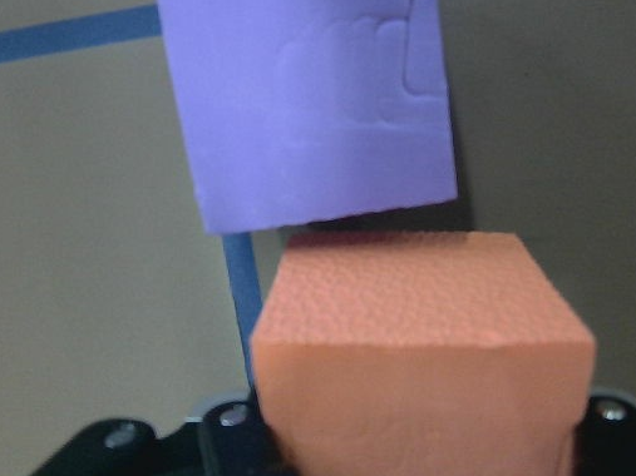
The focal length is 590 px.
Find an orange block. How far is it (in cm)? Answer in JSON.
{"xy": [424, 361], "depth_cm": 9.7}
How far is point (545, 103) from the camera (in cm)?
18.1
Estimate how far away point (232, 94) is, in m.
0.129
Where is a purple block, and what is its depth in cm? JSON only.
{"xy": [301, 35], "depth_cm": 12.5}
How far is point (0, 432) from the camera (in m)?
0.222
